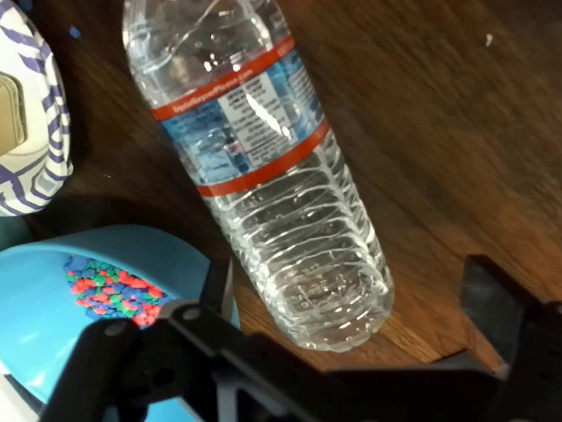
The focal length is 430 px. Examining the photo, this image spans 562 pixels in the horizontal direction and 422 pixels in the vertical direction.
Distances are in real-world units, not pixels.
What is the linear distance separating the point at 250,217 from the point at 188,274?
0.285 feet

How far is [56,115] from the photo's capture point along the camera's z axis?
0.647ft

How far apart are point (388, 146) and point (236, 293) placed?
146 mm

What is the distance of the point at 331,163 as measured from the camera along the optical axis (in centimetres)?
15.9

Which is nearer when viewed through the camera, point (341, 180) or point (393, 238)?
point (341, 180)

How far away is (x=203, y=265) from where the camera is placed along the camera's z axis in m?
0.253

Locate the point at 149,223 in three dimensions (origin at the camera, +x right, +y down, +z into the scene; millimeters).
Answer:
(-85, 8, 275)

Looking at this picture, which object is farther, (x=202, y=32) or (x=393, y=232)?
(x=393, y=232)

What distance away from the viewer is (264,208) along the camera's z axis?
15.8cm

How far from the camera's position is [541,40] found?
0.170 metres

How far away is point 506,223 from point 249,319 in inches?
6.83

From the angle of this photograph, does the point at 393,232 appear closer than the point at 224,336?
No

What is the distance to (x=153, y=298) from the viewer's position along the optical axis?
0.285 meters

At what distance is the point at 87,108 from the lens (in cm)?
24.1

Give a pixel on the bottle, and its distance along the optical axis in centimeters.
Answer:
(267, 158), 14.9 centimeters

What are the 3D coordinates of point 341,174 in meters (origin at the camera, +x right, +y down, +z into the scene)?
(0.023, -0.014, 0.163)

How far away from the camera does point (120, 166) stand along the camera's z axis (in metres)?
0.257

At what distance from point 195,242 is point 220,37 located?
0.163 meters
